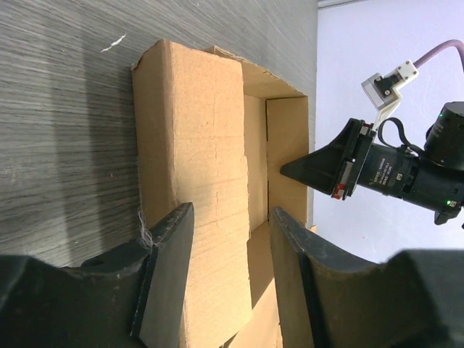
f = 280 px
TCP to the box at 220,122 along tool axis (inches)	1.8
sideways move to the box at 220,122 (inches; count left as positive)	0.2
